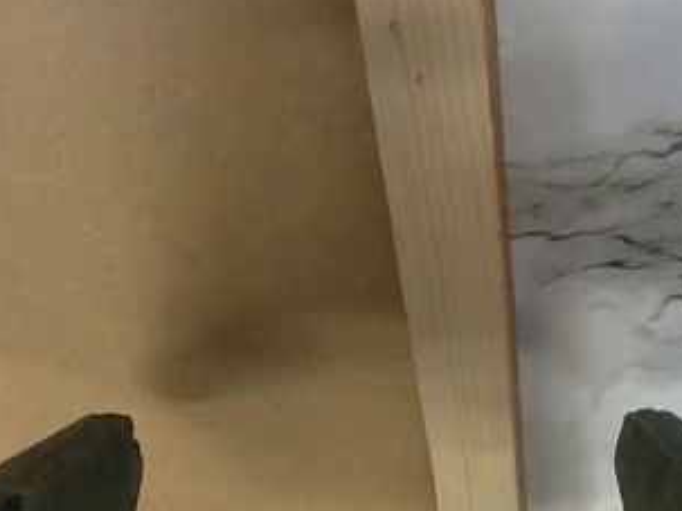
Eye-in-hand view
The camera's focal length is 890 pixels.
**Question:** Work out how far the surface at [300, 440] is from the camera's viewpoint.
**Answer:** 17.0cm

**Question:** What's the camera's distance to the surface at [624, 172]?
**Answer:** 13.2cm

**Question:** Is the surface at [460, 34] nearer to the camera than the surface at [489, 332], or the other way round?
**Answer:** The surface at [460, 34]

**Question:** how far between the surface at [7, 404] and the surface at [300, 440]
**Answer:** 5.9cm

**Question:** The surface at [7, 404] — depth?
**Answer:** 17.9cm

